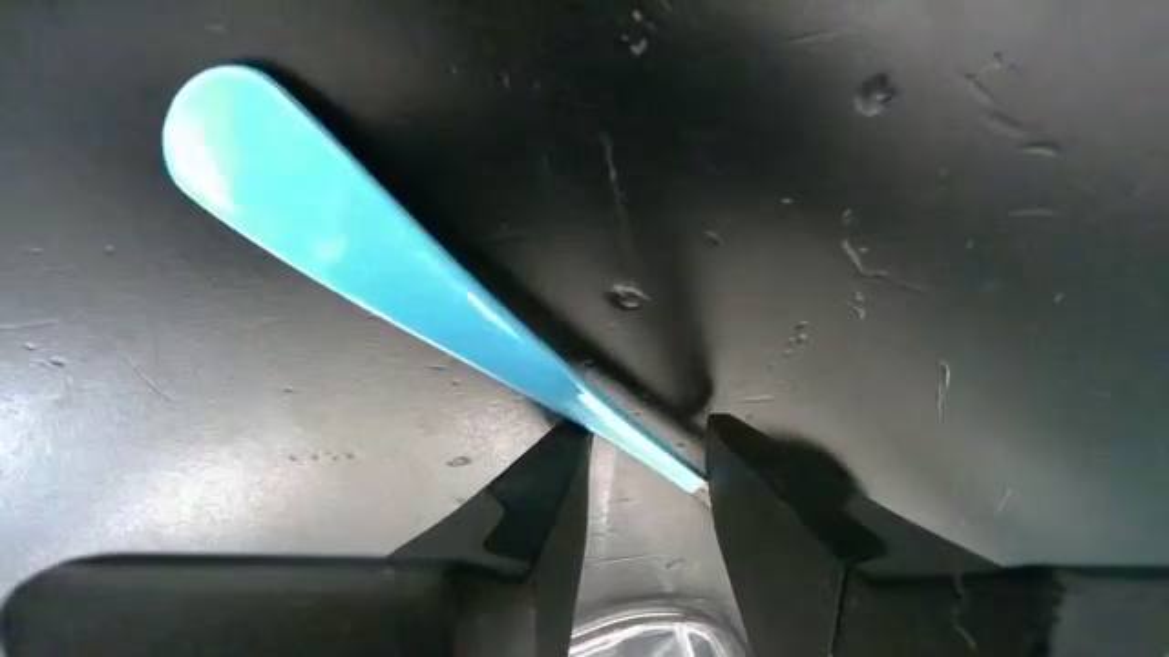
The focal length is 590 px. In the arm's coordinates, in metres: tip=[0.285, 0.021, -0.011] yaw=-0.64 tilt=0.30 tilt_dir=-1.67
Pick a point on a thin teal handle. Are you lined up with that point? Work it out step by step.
Thin teal handle: at (258, 161)
Spot straight below the gripper: (644, 437)
Offset right in the picture: about -0.051 m
Offset up in the picture: about 0.054 m
Picture right, in the arm's axes = (cos(yaw), sin(yaw)) = (cos(-0.64), sin(-0.64)) = (0.802, -0.597)
Picture up, in the arm's axes = (-sin(yaw), cos(yaw)) = (0.597, 0.802)
Move = offset right * picture right + offset up * picture up = -0.051 * (0.802, -0.597) + 0.054 * (0.597, 0.802) = (-0.009, 0.074) m
New position = tip + move = (0.285, 0.021) + (-0.009, 0.074) = (0.276, 0.095) m
Length of the move = sqrt((-0.009)^2 + 0.074^2) = 0.075 m
Lined up (within 0.02 m)? 0.075 >= 0.02, so no
